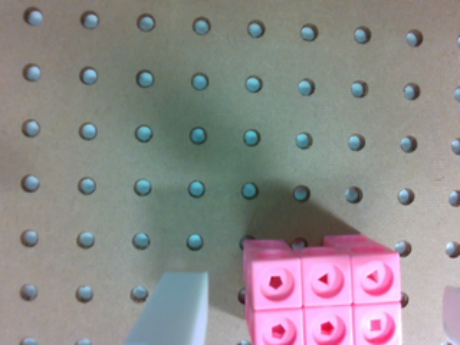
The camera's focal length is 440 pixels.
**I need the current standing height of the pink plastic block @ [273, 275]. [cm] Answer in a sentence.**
It's 3.6cm tall.

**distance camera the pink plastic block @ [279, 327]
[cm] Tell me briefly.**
Around 17.1cm.

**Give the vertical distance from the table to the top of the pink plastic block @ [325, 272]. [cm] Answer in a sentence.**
Its top is 3.6cm up.

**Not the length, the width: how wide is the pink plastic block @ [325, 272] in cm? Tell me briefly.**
Around 1.8cm across.

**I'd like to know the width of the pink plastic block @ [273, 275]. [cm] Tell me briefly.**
Close to 2.0cm.

